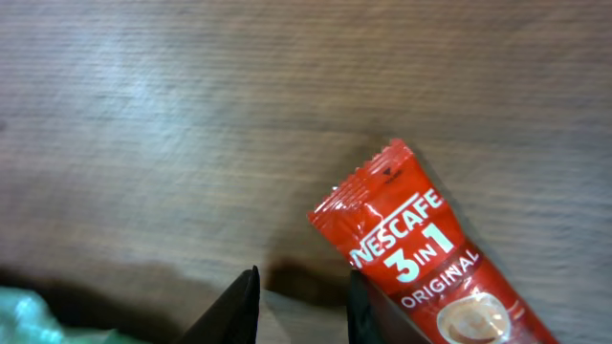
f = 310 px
[request] How should the TCP move, along its own three axes, to reach the packet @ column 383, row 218 (cm)? Format: JSON Use signs: + is right and down and forward.
[reply] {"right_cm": 2.1, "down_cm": -2.6, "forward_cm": -0.3}
